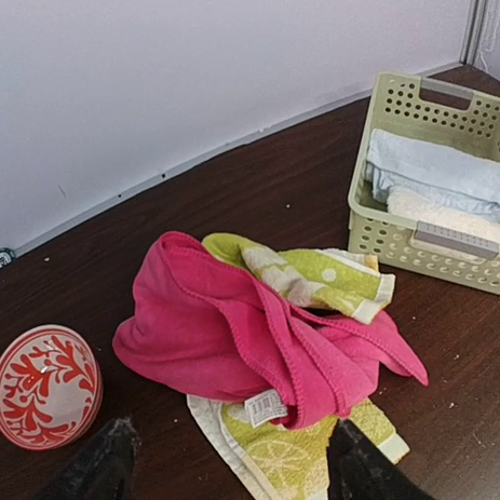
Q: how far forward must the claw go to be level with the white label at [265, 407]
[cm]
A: 11.9 cm
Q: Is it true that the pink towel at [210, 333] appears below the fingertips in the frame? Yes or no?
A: No
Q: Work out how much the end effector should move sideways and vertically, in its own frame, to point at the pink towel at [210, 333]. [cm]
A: 1.4 cm left, 8.0 cm down
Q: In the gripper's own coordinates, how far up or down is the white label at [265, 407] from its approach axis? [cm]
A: 12.3 cm down
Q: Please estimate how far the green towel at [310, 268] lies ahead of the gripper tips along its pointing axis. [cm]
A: 25.2 cm
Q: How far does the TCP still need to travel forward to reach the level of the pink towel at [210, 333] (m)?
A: 0.157 m
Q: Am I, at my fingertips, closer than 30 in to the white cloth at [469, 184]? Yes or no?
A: Yes
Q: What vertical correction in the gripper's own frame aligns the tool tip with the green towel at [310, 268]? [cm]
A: 7.3 cm down
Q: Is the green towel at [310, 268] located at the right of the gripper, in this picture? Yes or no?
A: Yes
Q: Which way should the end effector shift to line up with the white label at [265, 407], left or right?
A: Right
